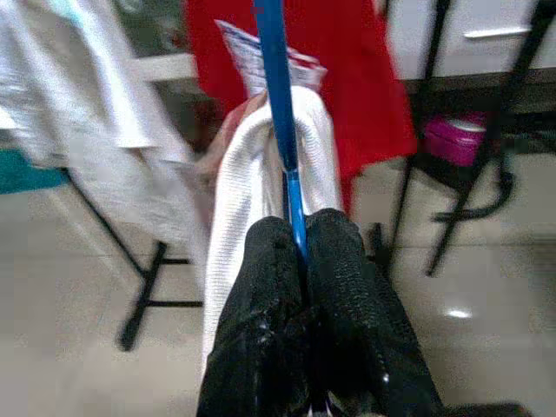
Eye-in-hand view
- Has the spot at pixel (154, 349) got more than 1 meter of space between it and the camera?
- no
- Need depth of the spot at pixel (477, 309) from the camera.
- approximately 0.879 meters
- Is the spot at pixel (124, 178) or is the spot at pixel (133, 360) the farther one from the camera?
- the spot at pixel (133, 360)
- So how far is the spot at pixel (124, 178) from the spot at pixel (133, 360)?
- approximately 0.567 meters
